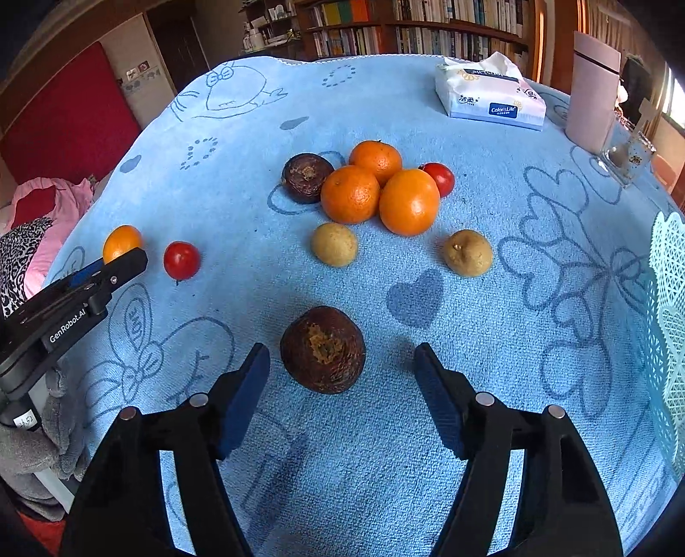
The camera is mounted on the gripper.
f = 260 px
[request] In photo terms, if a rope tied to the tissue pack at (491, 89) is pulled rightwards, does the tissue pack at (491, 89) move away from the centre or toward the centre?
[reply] away from the centre
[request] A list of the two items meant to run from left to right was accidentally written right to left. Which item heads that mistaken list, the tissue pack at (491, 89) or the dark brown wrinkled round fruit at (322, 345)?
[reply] the tissue pack
